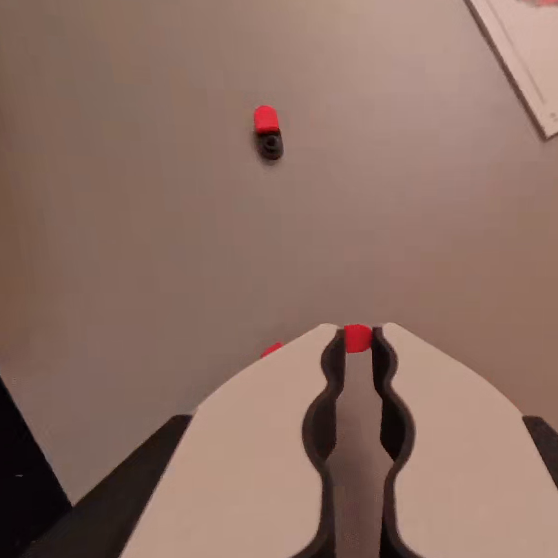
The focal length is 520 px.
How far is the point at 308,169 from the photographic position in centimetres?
18.8

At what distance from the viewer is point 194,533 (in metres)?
0.071

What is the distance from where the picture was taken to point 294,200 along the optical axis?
18.6cm

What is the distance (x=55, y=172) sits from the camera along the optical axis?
193 mm

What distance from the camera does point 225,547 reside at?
68mm

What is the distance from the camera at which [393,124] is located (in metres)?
0.189

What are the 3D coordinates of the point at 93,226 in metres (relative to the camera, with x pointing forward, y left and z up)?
(0.188, 0.058, 0.014)

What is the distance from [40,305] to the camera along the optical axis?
0.184 m

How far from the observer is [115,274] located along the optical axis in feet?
0.605

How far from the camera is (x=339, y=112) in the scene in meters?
0.191

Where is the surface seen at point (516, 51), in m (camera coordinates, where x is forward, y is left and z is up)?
(0.191, -0.087, 0.080)
